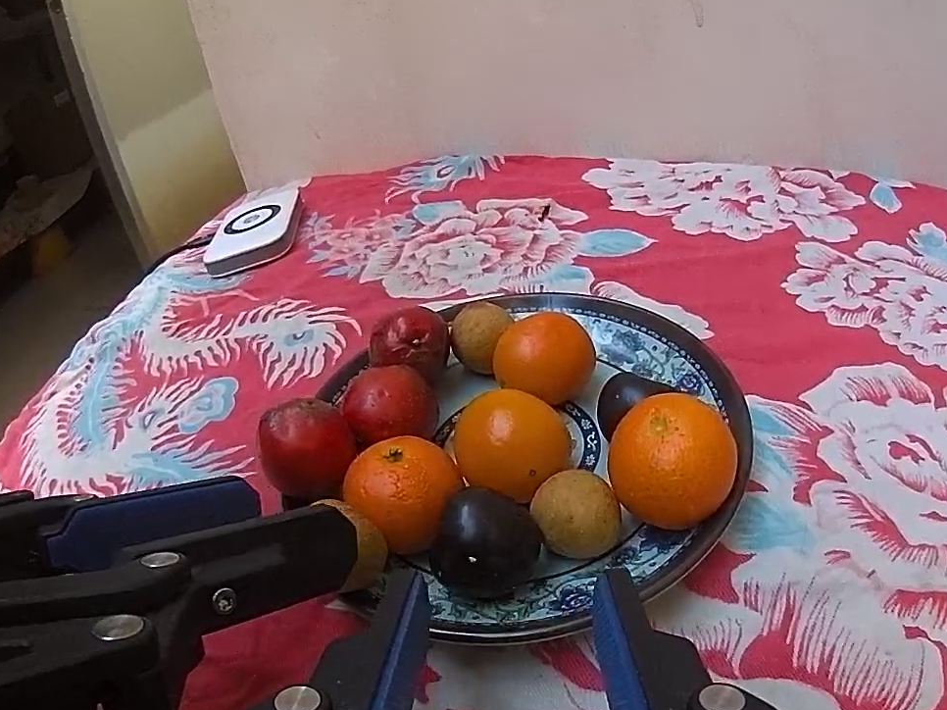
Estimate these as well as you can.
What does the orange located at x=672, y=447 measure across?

roughly 1.3 inches

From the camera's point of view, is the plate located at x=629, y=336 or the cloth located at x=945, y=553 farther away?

the plate

